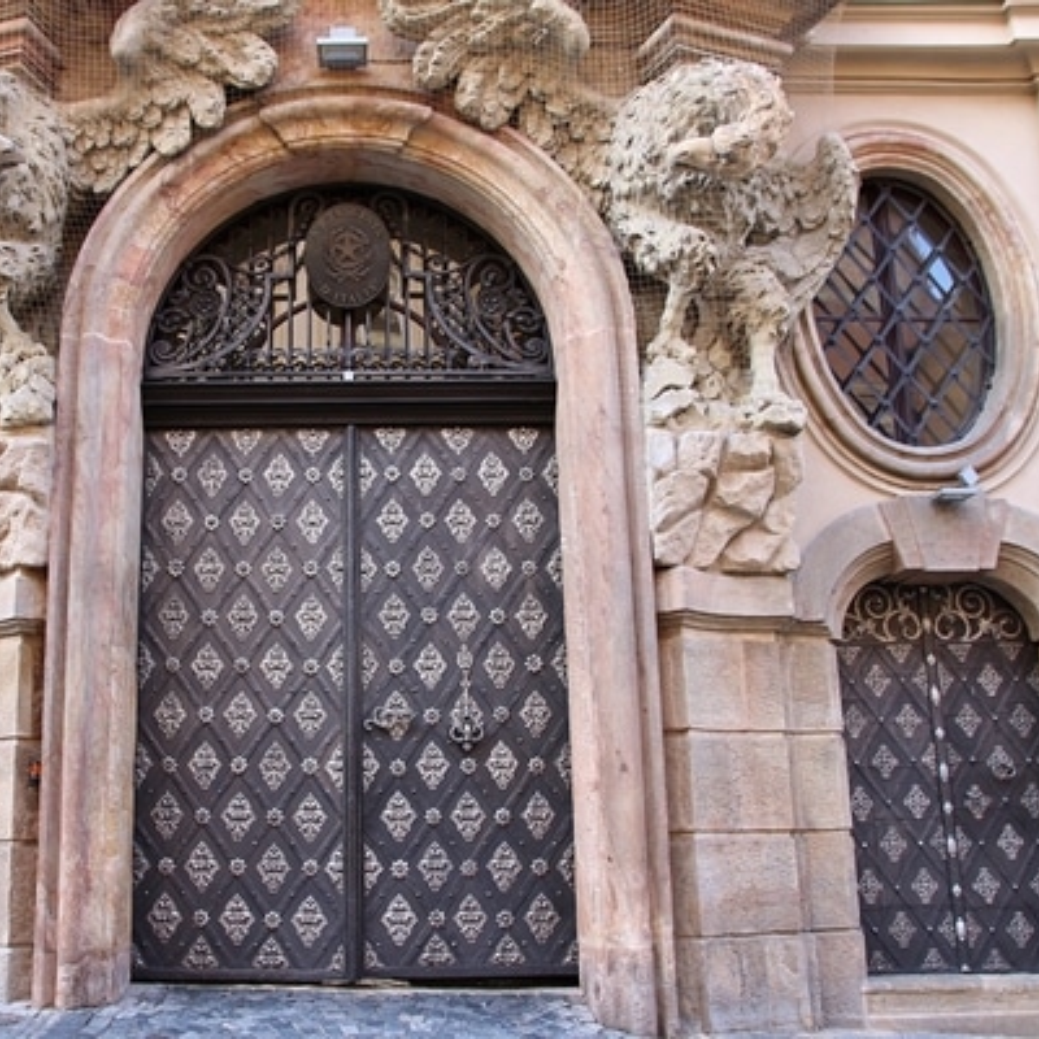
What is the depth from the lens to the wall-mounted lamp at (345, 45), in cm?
682.4
